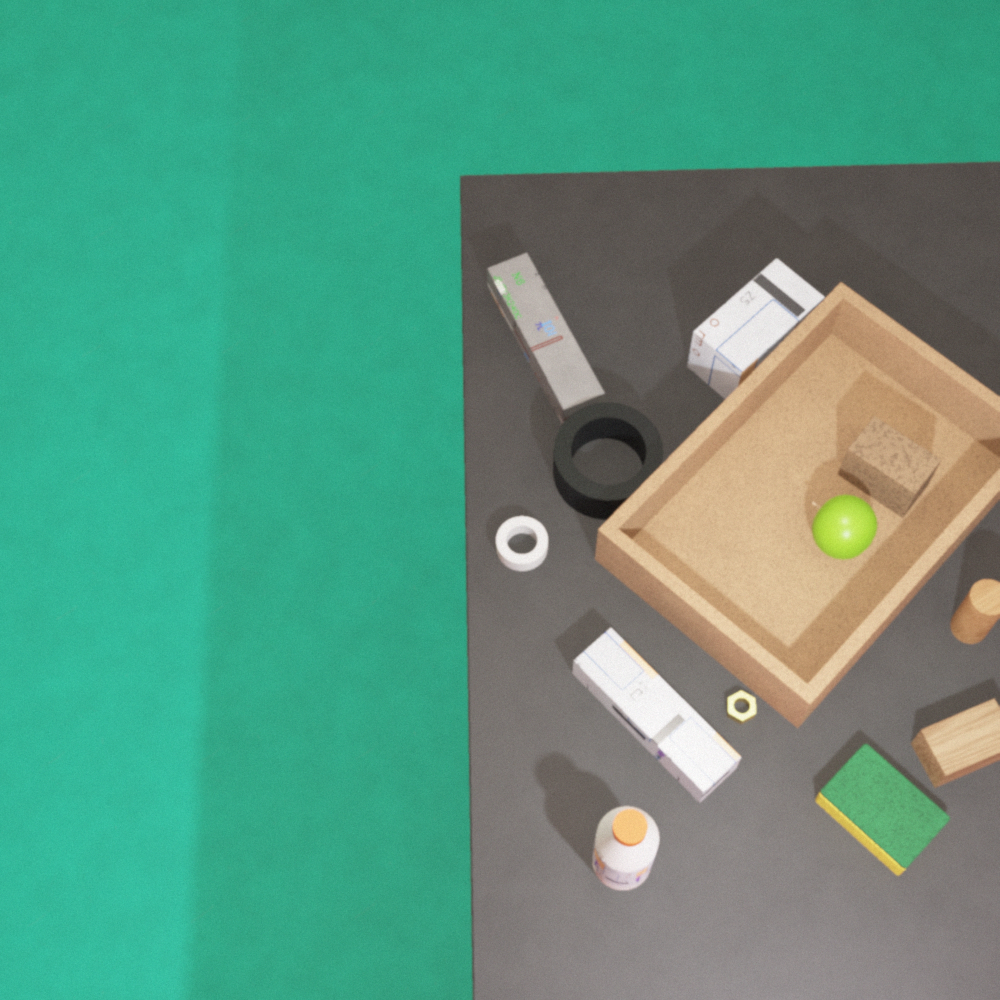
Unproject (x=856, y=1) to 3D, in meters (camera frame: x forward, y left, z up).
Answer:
(2.796, -0.605, 0.845)

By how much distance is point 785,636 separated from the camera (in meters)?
1.622

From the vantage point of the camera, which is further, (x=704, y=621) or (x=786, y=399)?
(x=786, y=399)

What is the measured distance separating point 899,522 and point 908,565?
4.7 cm

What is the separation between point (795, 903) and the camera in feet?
4.974

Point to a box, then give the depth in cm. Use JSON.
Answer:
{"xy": [750, 327], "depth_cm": 168.7}

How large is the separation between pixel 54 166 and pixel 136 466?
0.572 metres

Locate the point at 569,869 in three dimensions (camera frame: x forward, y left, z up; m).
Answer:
(1.532, -0.065, -0.343)

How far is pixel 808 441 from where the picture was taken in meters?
1.712

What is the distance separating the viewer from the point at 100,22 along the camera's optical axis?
9.173ft

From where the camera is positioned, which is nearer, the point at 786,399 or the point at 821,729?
the point at 821,729

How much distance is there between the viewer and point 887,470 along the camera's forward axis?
1.630 meters

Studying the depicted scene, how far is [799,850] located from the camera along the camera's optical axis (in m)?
1.537

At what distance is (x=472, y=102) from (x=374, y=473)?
0.692 metres

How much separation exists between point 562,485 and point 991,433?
0.441 metres

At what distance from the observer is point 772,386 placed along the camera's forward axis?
5.613ft

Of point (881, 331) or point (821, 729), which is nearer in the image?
point (821, 729)

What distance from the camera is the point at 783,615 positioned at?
1.632 meters
